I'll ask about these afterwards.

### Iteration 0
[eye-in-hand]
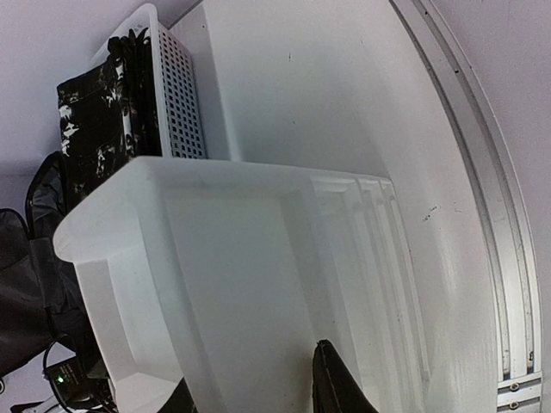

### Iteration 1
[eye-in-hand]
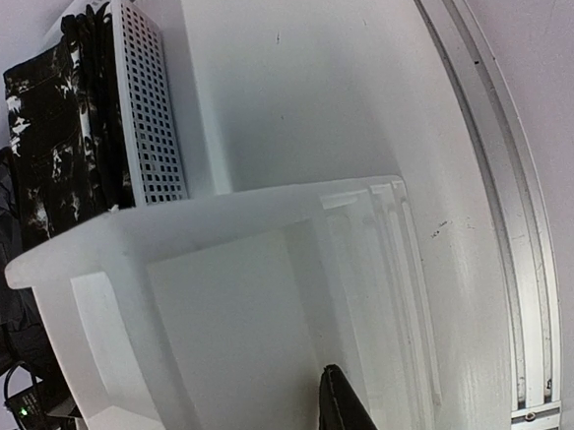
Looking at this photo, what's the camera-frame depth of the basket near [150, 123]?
31.3 cm.

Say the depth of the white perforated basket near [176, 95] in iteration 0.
34.1 cm.

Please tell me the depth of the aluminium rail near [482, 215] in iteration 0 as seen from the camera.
23.2 cm.

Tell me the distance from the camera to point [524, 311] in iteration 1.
24.2 cm.

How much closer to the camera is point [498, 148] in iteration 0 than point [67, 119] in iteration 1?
9.6 cm.

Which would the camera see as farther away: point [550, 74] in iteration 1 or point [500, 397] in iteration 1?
Point [500, 397] in iteration 1.

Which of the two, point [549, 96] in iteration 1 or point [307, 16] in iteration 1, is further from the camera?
Point [307, 16] in iteration 1.

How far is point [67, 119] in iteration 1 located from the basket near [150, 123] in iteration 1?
11.0 cm.

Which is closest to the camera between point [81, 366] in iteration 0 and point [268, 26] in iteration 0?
Point [81, 366] in iteration 0.

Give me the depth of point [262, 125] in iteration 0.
35.0 cm.

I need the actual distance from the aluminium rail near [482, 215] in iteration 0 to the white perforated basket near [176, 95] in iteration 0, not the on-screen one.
36.8 cm.

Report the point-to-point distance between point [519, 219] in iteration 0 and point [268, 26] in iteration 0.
36.7 cm.

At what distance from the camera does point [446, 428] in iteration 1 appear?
27.8 cm.

